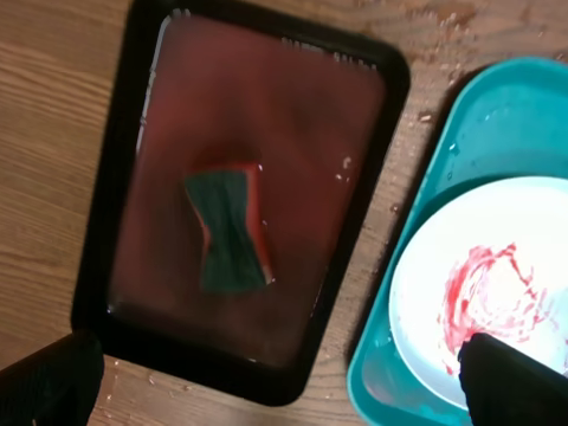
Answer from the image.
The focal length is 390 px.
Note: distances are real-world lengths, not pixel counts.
Question: How much distance lies between the point at <129, 176> and the point at <497, 376>, point to point?
Answer: 28.2 cm

Question: Find the distance between the point at <129, 176> and the camera.
Answer: 30.2 cm

Question: is the camera less than 20 cm away from the point at <130, 199>
Answer yes or no.
Answer: no

Question: Camera-to-point at <299, 304> range?
Answer: 31.4 cm

Question: For the point at <143, 303> and the point at <497, 376>, how much farther from the camera is the first?
Answer: 23.8 cm

Question: what depth is the point at <225, 173> at
Answer: 27.2 cm

Question: Find the distance between the point at <518, 241> and the camera.
Answer: 28.7 cm

